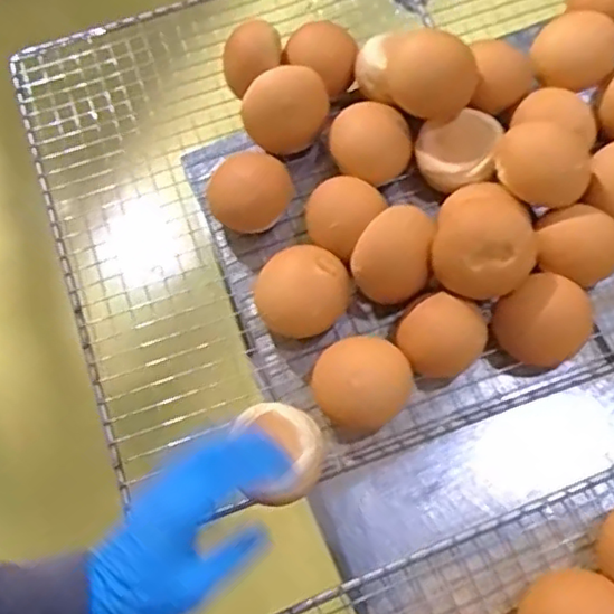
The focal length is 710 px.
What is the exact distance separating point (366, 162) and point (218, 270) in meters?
0.17

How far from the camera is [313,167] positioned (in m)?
0.71

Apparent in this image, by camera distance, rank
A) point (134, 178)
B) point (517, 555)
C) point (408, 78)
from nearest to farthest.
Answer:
point (517, 555)
point (408, 78)
point (134, 178)

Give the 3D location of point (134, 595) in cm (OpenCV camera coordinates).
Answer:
(-10.6, 17.7, 43.5)

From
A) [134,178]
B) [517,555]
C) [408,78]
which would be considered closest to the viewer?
[517,555]

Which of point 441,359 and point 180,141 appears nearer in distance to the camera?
point 441,359

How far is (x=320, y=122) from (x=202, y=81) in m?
0.14

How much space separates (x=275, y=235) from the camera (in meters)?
0.68

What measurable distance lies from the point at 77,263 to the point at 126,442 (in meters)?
0.18

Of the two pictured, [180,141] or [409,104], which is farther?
[180,141]

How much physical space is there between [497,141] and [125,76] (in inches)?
15.51

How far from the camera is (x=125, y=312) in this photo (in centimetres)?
65.7

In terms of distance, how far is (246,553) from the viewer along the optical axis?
0.46 metres

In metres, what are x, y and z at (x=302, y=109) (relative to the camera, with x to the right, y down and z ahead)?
(-0.005, -0.192, 0.687)

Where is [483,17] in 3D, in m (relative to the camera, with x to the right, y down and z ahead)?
(0.190, -0.312, 0.771)

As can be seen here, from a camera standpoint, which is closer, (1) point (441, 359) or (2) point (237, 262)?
(1) point (441, 359)

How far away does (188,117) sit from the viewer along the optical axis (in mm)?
735

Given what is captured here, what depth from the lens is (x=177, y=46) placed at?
0.76m

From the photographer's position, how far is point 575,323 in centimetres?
59.4

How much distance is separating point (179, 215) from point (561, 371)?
1.242 ft

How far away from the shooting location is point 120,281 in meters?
0.66

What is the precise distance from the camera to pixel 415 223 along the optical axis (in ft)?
1.97
